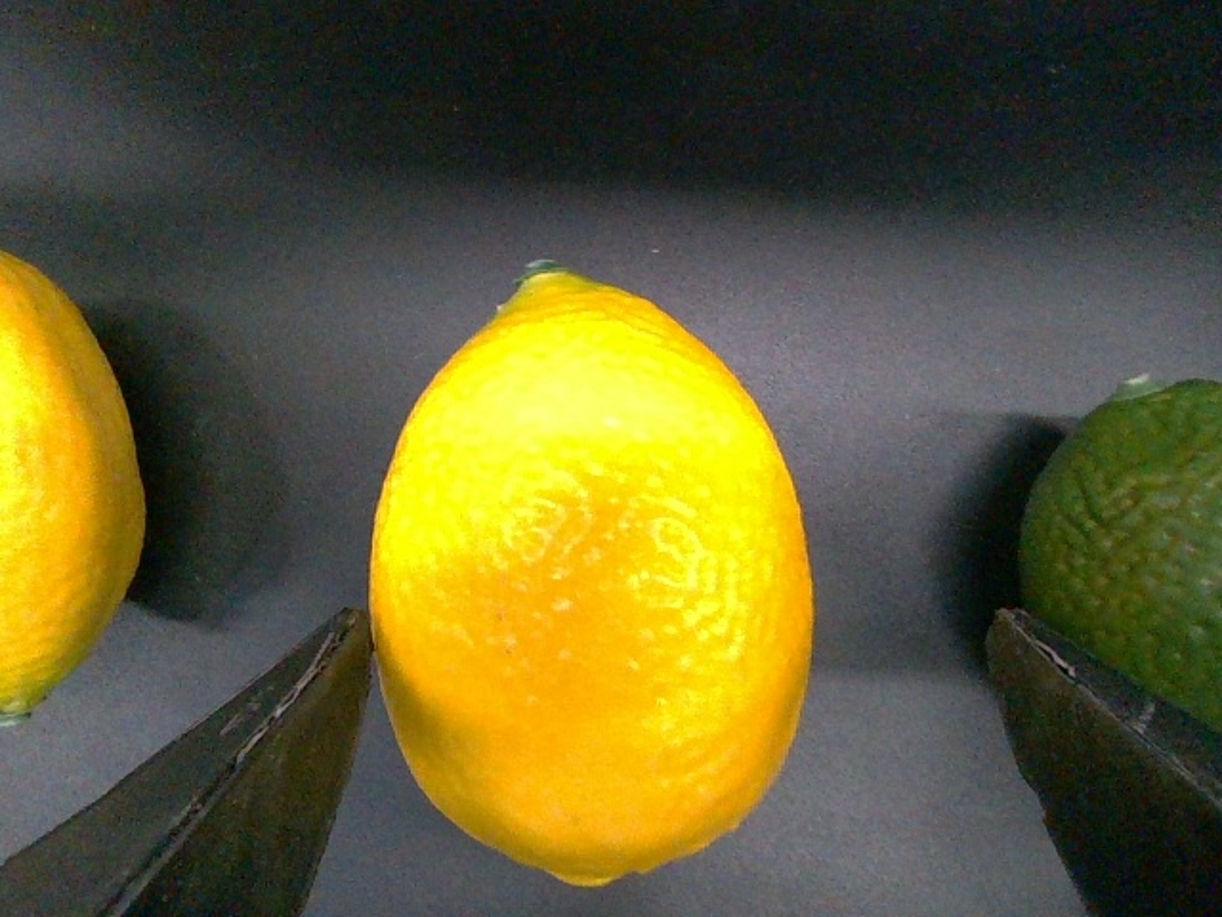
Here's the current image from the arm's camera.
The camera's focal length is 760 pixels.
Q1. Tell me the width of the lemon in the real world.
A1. around 0.060 m

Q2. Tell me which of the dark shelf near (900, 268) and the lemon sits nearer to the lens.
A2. the lemon

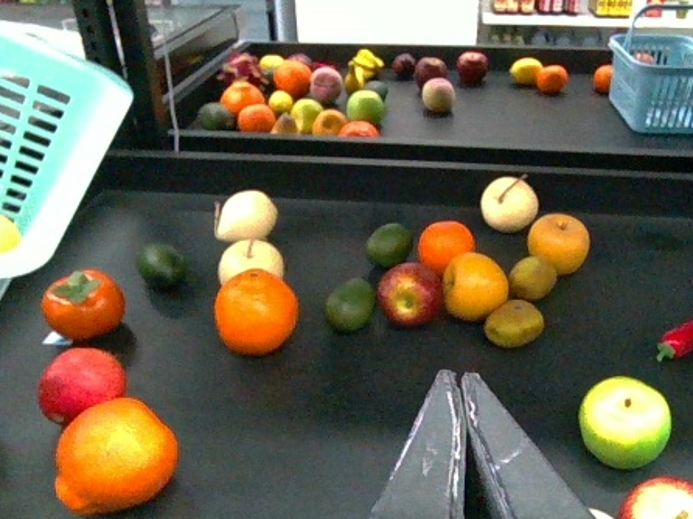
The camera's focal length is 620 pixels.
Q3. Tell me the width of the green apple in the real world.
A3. around 0.084 m

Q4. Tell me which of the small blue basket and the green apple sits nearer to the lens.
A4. the green apple

